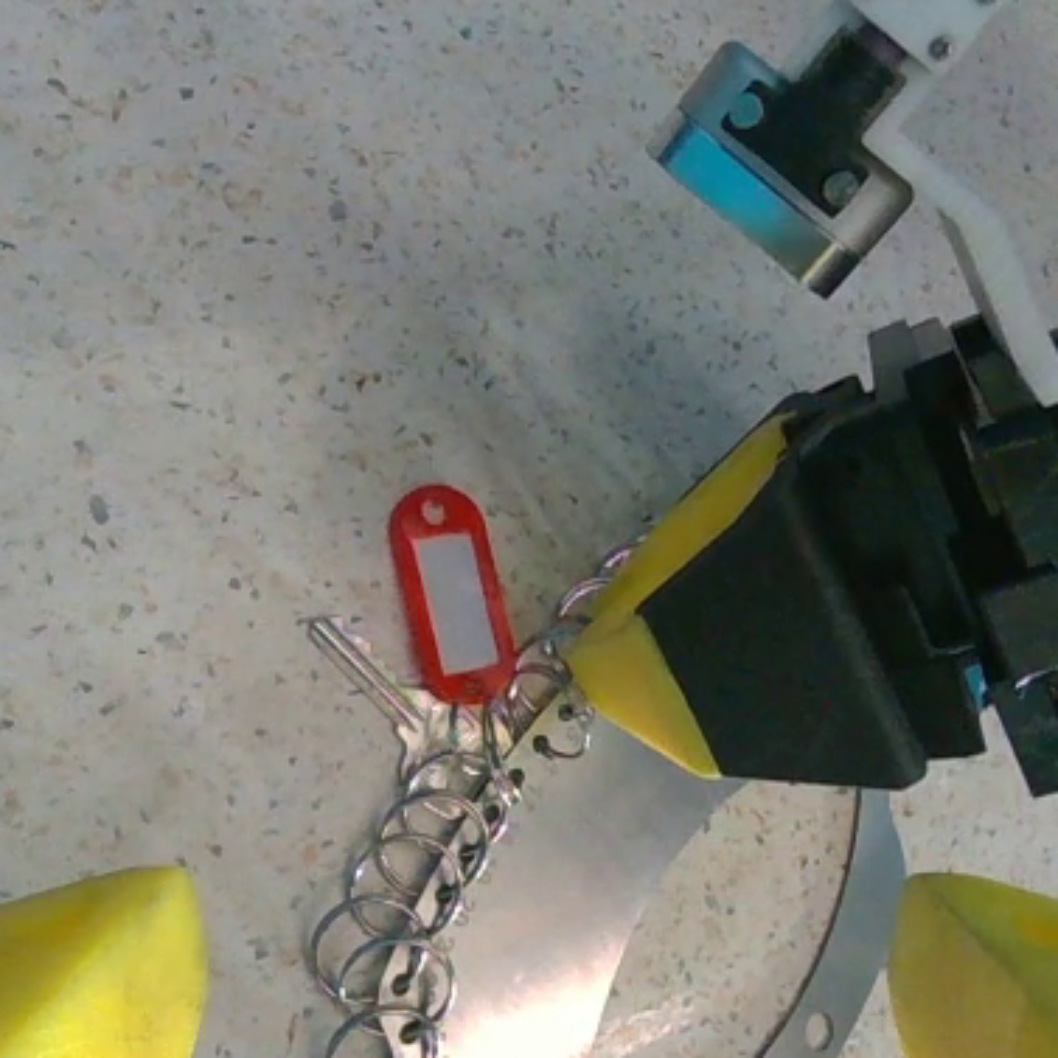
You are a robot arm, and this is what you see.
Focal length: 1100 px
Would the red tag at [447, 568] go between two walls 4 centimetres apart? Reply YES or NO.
YES.

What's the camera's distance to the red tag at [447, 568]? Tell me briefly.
Roughly 24.2 centimetres from the viewpoint.

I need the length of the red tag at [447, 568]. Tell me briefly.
My estimate is 4.9 centimetres.

